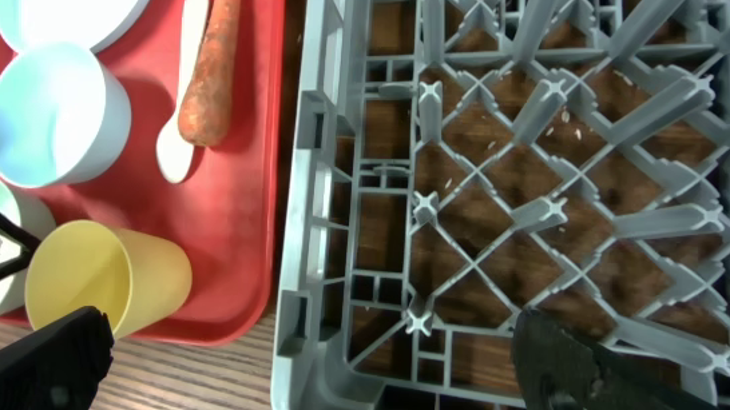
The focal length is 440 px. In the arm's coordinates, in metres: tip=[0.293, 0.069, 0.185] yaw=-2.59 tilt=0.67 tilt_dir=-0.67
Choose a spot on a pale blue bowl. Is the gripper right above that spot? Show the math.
Pale blue bowl: at (54, 118)
Where the gripper would land: (387, 284)
Error right in the image ≈ -0.286 m
Error up in the image ≈ 0.135 m
Image right, in the arm's axes = (cos(yaw), sin(yaw)) = (cos(-2.59), sin(-2.59)) = (-0.852, -0.524)
Image up, in the arm's axes = (-sin(yaw), cos(yaw)) = (0.524, -0.852)
Move = error right * image right + error up * image up = -0.286 * (-0.852, -0.524) + 0.135 * (0.524, -0.852) = (0.314, 0.035) m
Target = tip + move = (0.293, 0.069) + (0.314, 0.035) = (0.607, 0.104) m
Distance to move = sqrt(0.314^2 + 0.035^2) = 0.316 m
Lined up (within 0.02 m)? 0.316 >= 0.02, so no
